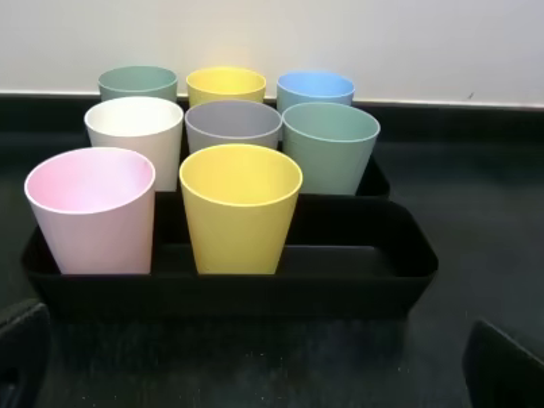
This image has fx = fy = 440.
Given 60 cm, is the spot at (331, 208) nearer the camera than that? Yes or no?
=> Yes
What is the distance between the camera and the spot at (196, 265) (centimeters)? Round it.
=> Estimated at 33 cm.
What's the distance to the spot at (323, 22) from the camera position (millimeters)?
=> About 458 mm.
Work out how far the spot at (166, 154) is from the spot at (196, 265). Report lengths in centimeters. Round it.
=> Looks like 9 cm.
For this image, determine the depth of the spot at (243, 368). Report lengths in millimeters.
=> Around 259 mm.
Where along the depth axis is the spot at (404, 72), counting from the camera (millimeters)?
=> Its depth is about 496 mm.
